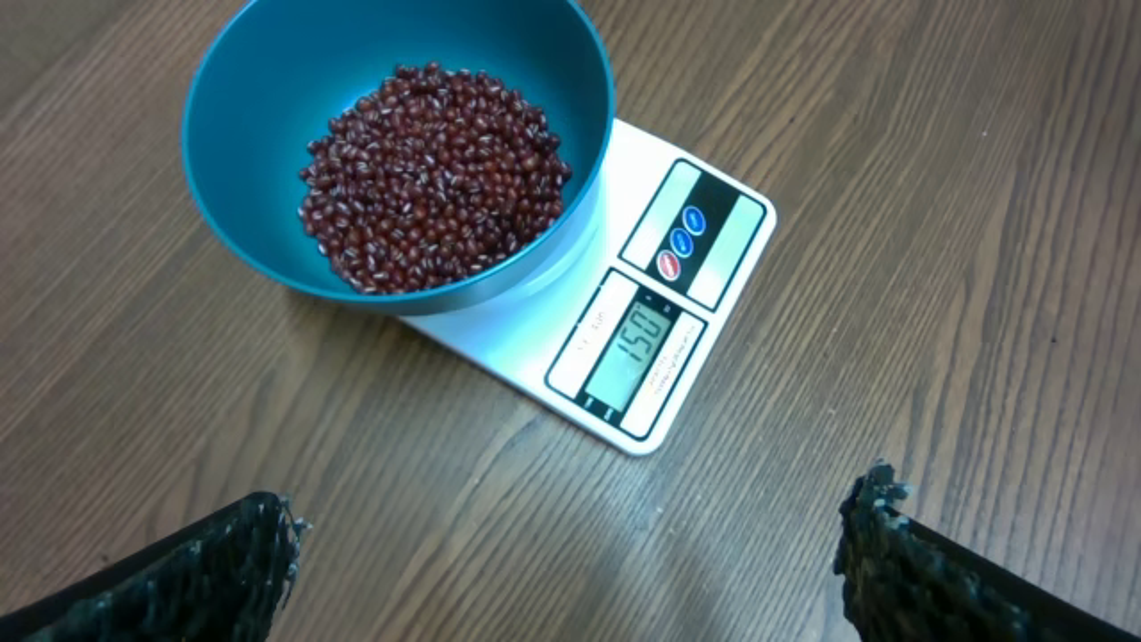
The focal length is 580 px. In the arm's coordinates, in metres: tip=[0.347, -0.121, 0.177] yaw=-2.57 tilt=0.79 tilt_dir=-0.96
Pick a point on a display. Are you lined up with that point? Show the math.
Display: at (624, 364)
Where the gripper would land, going straight down: (584, 526)
Gap right in the image: about 0.020 m
Gap up in the image: about 0.073 m
Image right, in the arm's axes = (cos(yaw), sin(yaw)) = (cos(-2.57), sin(-2.57)) = (-0.841, -0.541)
Image up, in the arm's axes = (-sin(yaw), cos(yaw)) = (0.541, -0.841)
Move = gap right * image right + gap up * image up = 0.020 * (-0.841, -0.541) + 0.073 * (0.541, -0.841) = (0.023, -0.072) m
Target = tip + move = (0.347, -0.121) + (0.023, -0.072) = (0.370, -0.193) m
Distance to move = sqrt(0.023^2 + (-0.072)^2) = 0.076 m
Lined up (within 0.02 m)? 0.076 >= 0.02, so no
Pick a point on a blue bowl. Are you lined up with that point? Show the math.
Blue bowl: at (303, 54)
Where the gripper would land, going straight down: (584, 526)
Gap right in the image: about -0.128 m
Gap up in the image: about 0.202 m
Image right, in the arm's axes = (cos(yaw), sin(yaw)) = (cos(-2.57), sin(-2.57)) = (-0.841, -0.541)
Image up, in the arm's axes = (-sin(yaw), cos(yaw)) = (0.541, -0.841)
Move = gap right * image right + gap up * image up = -0.128 * (-0.841, -0.541) + 0.202 * (0.541, -0.841) = (0.217, -0.101) m
Target = tip + move = (0.347, -0.121) + (0.217, -0.101) = (0.564, -0.222) m
Distance to move = sqrt(0.217^2 + (-0.101)^2) = 0.239 m
Lined up (within 0.02 m)? 0.239 >= 0.02, so no
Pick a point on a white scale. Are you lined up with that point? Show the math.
White scale: at (596, 336)
Where the gripper would land, going straight down: (584, 526)
Gap right in the image: about 0.005 m
Gap up in the image: about 0.086 m
Image right, in the arm's axes = (cos(yaw), sin(yaw)) = (cos(-2.57), sin(-2.57)) = (-0.841, -0.541)
Image up, in the arm's axes = (-sin(yaw), cos(yaw)) = (0.541, -0.841)
Move = gap right * image right + gap up * image up = 0.005 * (-0.841, -0.541) + 0.086 * (0.541, -0.841) = (0.042, -0.075) m
Target = tip + move = (0.347, -0.121) + (0.042, -0.075) = (0.389, -0.196) m
Distance to move = sqrt(0.042^2 + (-0.075)^2) = 0.086 m
Lined up (within 0.02 m)? 0.086 >= 0.02, so no
